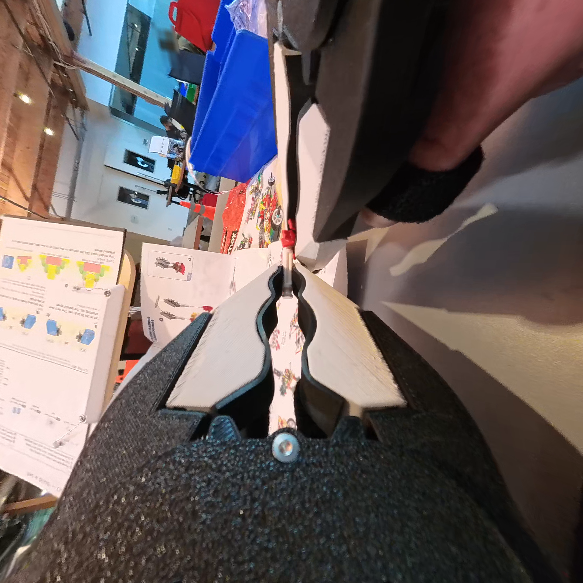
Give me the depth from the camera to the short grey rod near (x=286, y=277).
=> The depth is 12.8 cm.
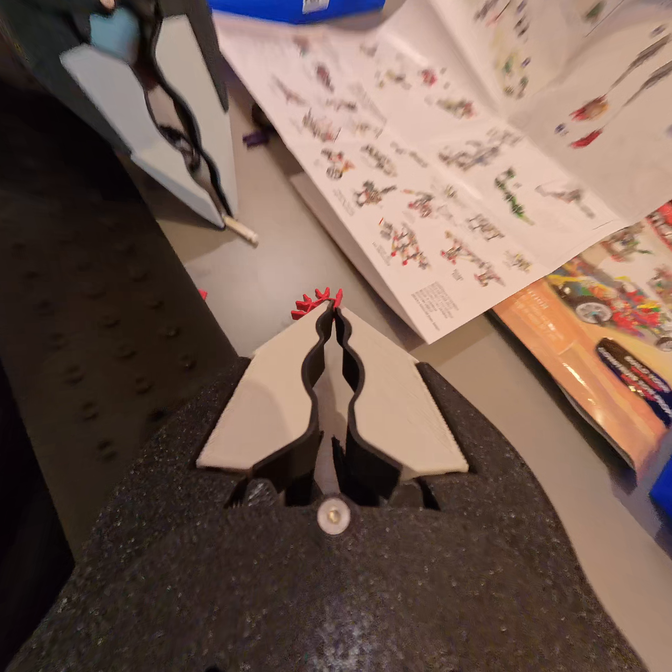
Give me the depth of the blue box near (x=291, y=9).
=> The depth is 32.0 cm.
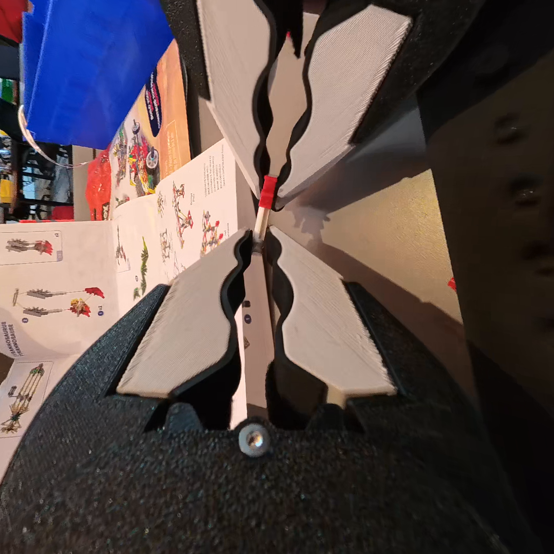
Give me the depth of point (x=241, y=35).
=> The depth is 8.5 cm.
